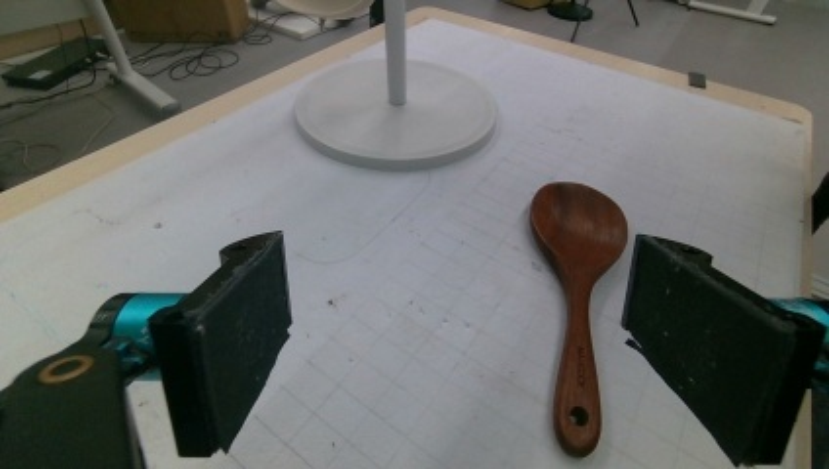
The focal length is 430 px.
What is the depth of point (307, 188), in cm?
35.6
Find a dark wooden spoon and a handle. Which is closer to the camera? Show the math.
Dark wooden spoon: at (577, 219), depth ≈ 32.7 cm
Handle: at (577, 405), depth ≈ 22.0 cm
Comparison: 22.0 < 32.7
Answer: handle
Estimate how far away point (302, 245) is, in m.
0.311
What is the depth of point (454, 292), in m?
0.286
